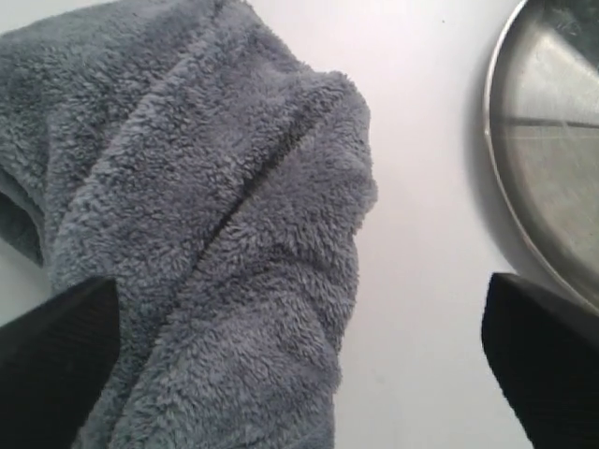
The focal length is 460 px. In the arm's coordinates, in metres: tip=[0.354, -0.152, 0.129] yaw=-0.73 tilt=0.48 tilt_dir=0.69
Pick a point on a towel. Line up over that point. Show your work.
Towel: at (214, 233)
Where the gripper would land: (292, 307)
Error right in the image ≈ -0.029 m
Error up in the image ≈ 0.026 m
Image right, in the arm's axes = (cos(yaw), sin(yaw)) = (cos(-0.73), sin(-0.73)) = (0.745, -0.667)
Image up, in the arm's axes = (-sin(yaw), cos(yaw)) = (0.667, 0.745)
Move = error right * image right + error up * image up = -0.029 * (0.745, -0.667) + 0.026 * (0.667, 0.745) = (-0.004, 0.039) m
New position = tip + move = (0.354, -0.152) + (-0.004, 0.039) = (0.350, -0.113) m
Length of the move = sqrt((-0.004)^2 + 0.039^2) = 0.039 m
Lined up to begin with (within 0.02 m)? 0.039 >= 0.02, so no
